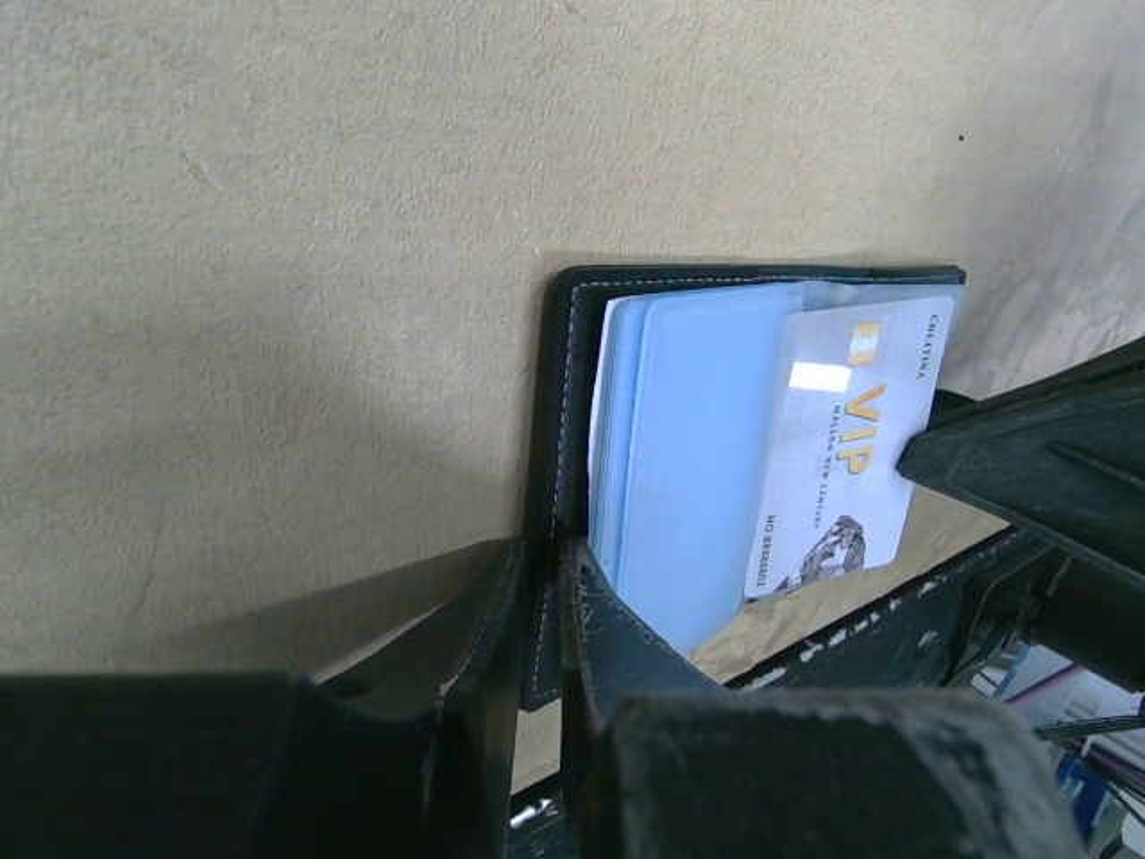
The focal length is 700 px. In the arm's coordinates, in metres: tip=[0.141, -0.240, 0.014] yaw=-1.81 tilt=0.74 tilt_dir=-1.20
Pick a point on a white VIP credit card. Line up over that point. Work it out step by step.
White VIP credit card: at (856, 392)
Where the gripper would land: (527, 540)
Offset right in the picture ≈ 0.097 m
Offset up in the picture ≈ 0.017 m
Picture right, in the arm's axes = (cos(yaw), sin(yaw)) = (cos(-1.81), sin(-1.81)) = (-0.237, -0.972)
Picture up, in the arm's axes = (-sin(yaw), cos(yaw)) = (0.972, -0.237)
Move = offset right × picture right + offset up × picture up = 0.097 × (-0.237, -0.972) + 0.017 × (0.972, -0.237) = (-0.006, -0.098) m
Target = tip + move = (0.141, -0.240) + (-0.006, -0.098) = (0.135, -0.338) m
Length of the move = √((-0.006)² + (-0.098)²) = 0.098 m
Lined up before the move (within 0.02 m)? 0.098 ≥ 0.02, so no
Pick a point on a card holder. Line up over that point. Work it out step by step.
Card holder: at (578, 296)
Where the gripper would land: (527, 540)
Offset right in the picture ≈ 0.006 m
Offset up in the picture ≈ 0.055 m
Picture right, in the arm's axes = (cos(yaw), sin(yaw)) = (cos(-1.81), sin(-1.81)) = (-0.237, -0.972)
Picture up, in the arm's axes = (-sin(yaw), cos(yaw)) = (0.972, -0.237)
Move = offset right × picture right + offset up × picture up = 0.006 × (-0.237, -0.972) + 0.055 × (0.972, -0.237) = (0.052, -0.019) m
Target = tip + move = (0.141, -0.240) + (0.052, -0.019) = (0.193, -0.259) m
Length of the move = √(0.052² + (-0.019)²) = 0.055 m
Lined up before the move (within 0.02 m)? 0.055 ≥ 0.02, so no
